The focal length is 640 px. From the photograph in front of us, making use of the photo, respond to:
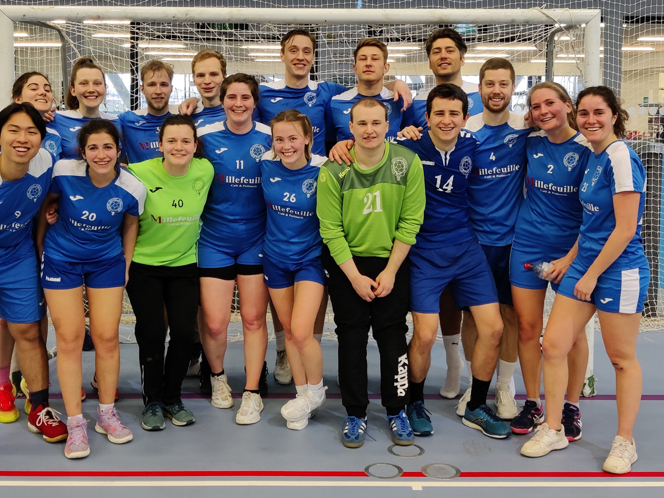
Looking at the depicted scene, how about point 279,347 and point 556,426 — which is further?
point 279,347

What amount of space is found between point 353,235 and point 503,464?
49.3 inches

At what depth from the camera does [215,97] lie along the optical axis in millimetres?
3644

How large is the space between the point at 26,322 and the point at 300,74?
6.44 ft

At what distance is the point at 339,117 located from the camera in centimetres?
371

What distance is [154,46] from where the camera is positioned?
619cm

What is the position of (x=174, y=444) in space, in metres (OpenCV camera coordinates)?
(-0.77, 0.95, 3.07)

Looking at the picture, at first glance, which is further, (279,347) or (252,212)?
(279,347)

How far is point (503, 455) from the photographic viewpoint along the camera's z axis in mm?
3020

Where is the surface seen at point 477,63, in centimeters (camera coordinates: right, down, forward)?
(157, -200, 697)

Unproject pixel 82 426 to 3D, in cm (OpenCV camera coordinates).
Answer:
(-119, 85, 298)

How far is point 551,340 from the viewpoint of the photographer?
9.79ft

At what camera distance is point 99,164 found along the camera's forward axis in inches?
116

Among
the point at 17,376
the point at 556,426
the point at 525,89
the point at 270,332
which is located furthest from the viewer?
the point at 525,89

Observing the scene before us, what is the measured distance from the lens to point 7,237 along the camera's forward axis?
2.91 m

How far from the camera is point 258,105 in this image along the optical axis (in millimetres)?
3758

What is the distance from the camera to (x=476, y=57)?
21.8 feet

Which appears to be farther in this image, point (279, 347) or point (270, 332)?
point (270, 332)

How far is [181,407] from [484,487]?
1.60 metres

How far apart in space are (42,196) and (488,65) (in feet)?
7.40

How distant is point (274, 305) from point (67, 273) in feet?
3.54

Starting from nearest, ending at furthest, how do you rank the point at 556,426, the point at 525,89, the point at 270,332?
the point at 556,426
the point at 270,332
the point at 525,89

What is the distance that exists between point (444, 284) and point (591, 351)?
1.40 meters
